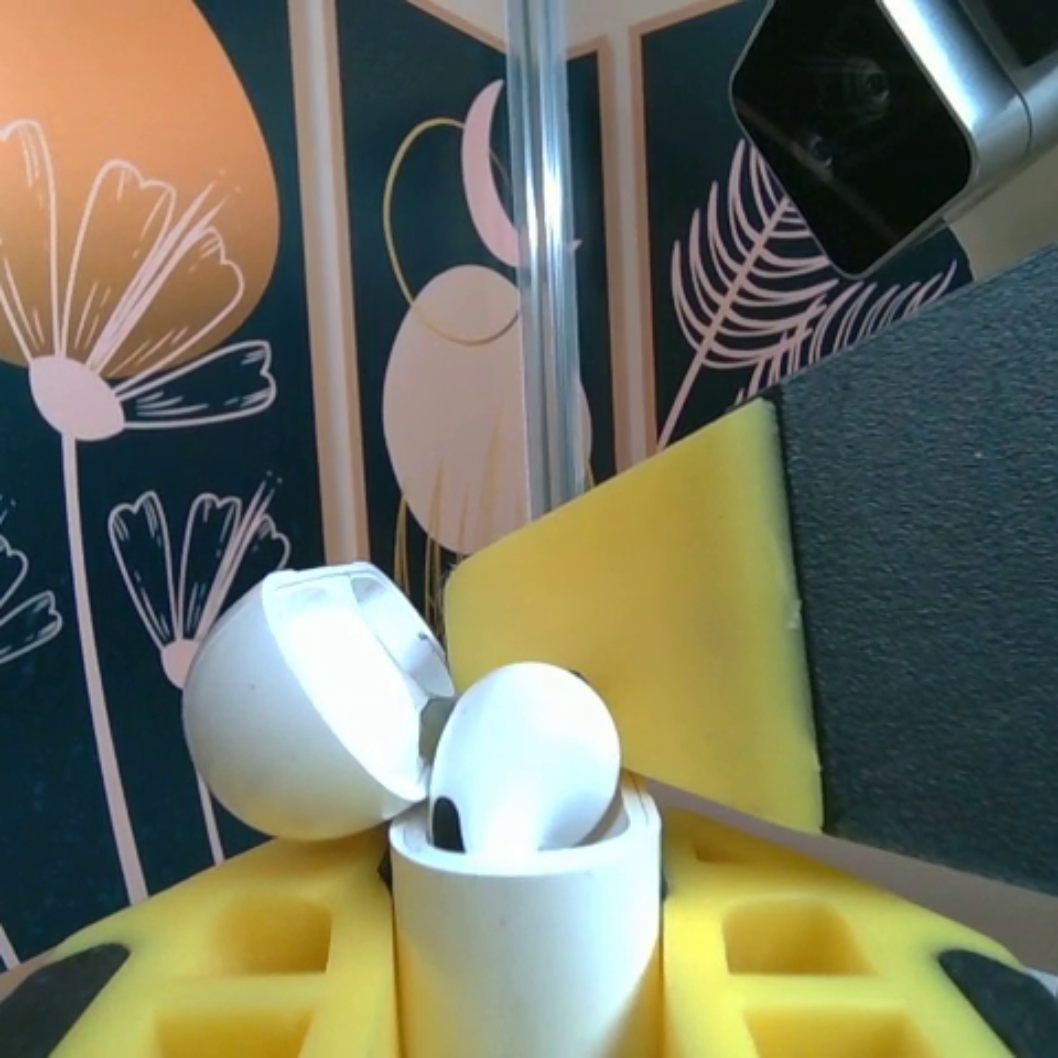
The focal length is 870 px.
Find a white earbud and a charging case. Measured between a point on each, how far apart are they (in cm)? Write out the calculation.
White earbud: pixel (521, 761), depth ≈ 6.7 cm
Charging case: pixel (525, 940), depth ≈ 6.0 cm
Offset in the image plane ≈ 1.0 cm
Depth offset = 6.7 - 6.0 = 0.7 cm
Total distance = √(offset in the image plane² + depth offset²) = √(1.0² + 0.7²) = 1.2 cm
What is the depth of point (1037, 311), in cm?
6.8
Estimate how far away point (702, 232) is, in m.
0.734
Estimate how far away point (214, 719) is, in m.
0.069
